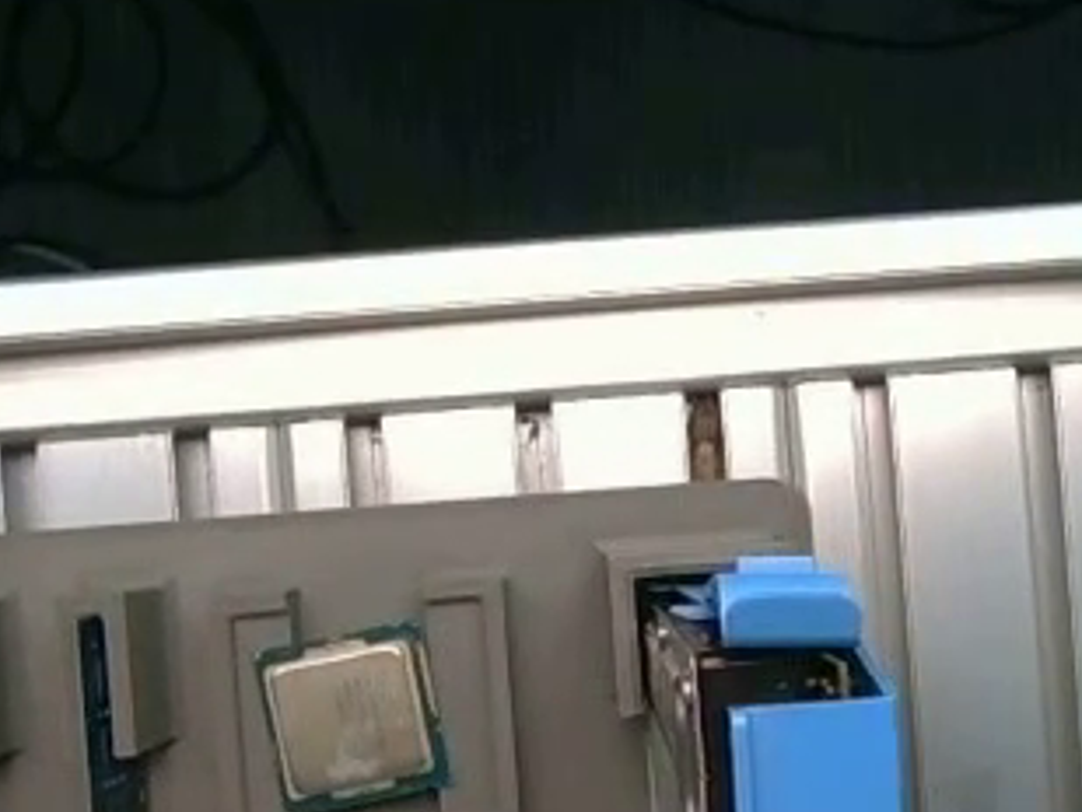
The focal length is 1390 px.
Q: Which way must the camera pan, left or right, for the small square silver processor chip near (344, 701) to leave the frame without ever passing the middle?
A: Right
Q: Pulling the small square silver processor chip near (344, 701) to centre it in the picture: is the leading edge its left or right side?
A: Right
